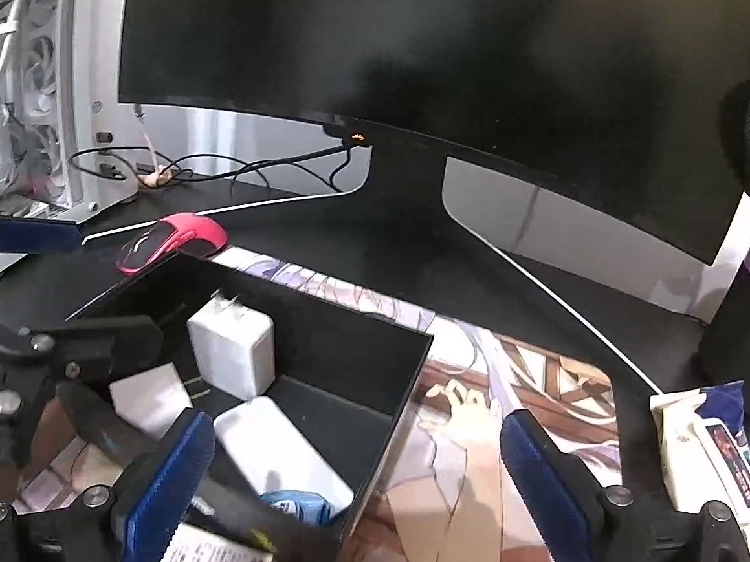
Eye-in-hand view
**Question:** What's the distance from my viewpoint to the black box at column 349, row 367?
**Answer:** around 230 millimeters

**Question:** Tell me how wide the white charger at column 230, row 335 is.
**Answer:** around 58 millimeters

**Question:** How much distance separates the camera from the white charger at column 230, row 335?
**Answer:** around 208 millimeters

